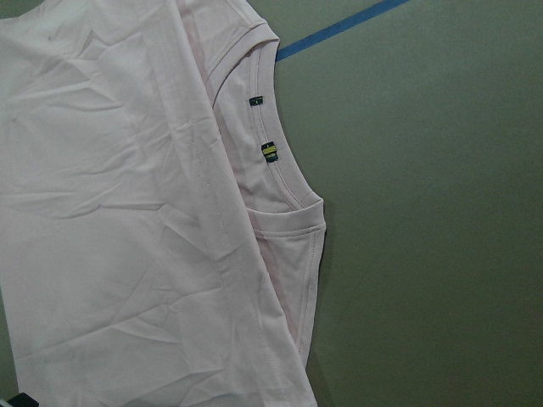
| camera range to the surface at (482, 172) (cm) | 29 |
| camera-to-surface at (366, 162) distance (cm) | 32 |
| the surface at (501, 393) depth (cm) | 27 |
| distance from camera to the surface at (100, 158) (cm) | 40 |
